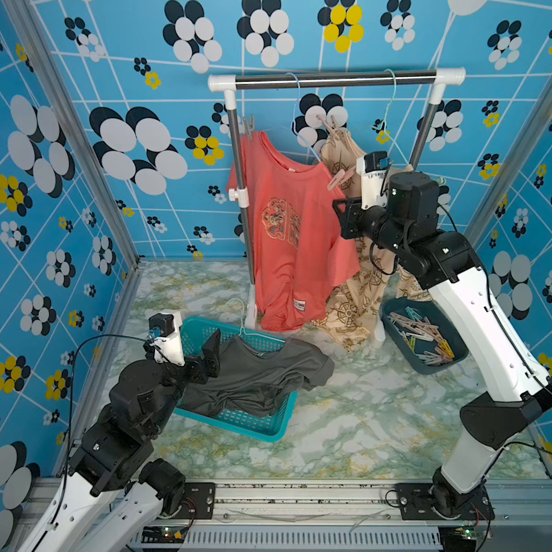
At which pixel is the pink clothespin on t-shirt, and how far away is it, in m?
(336, 129), 0.821 m
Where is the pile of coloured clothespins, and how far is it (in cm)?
(420, 335), 101.5 cm
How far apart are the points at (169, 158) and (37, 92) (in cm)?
32.1
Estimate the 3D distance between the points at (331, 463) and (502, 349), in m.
0.517
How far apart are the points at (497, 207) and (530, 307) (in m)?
0.329
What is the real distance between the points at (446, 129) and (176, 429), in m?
1.059
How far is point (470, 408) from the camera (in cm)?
49.5
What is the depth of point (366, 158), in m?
0.574
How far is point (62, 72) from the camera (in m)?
0.801
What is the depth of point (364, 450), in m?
0.825
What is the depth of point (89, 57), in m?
0.779
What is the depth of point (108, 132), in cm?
90.9
